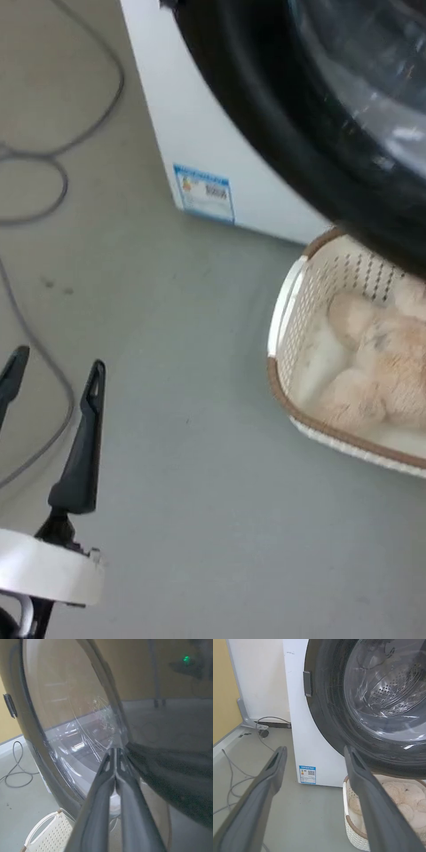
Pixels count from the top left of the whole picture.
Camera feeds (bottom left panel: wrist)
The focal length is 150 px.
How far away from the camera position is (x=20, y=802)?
0.69 metres

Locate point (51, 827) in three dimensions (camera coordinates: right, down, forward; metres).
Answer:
(-0.171, 0.255, 0.455)

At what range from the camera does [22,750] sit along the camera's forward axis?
3.409 ft

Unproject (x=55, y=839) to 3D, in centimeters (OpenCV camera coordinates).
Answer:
(-16.6, 30.7, 47.8)

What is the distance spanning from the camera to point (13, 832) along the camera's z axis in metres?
0.58

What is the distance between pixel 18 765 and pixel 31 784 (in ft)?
0.68

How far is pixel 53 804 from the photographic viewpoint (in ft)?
2.21

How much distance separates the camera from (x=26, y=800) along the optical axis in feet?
2.28

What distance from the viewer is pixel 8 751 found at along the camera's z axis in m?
1.03

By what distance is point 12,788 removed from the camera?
0.76 meters

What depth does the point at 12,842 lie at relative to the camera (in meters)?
0.55

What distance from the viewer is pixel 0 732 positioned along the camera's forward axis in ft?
3.15

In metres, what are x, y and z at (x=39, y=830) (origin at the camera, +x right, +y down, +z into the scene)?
(-0.246, 0.312, 0.539)
